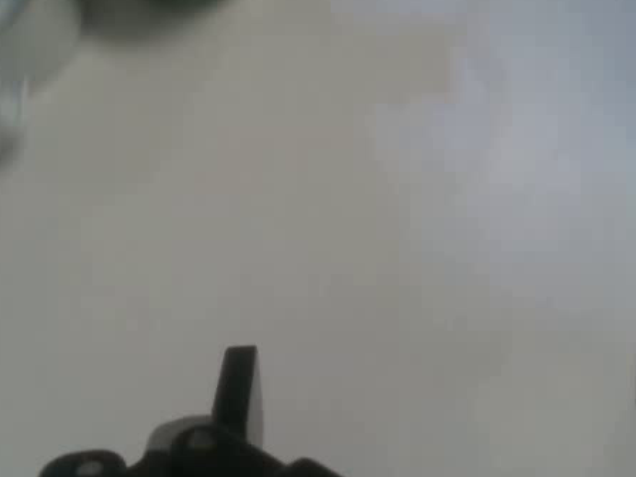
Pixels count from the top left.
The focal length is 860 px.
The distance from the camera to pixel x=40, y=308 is 41.3 cm.
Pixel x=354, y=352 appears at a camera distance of 42.2 cm.
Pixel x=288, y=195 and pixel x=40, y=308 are 13.3 cm apart.
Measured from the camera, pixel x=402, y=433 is 41.8 cm away.
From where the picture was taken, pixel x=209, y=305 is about 41.9 cm away.
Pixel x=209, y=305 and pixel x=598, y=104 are 22.4 cm apart.
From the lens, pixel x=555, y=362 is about 42.8 cm away.
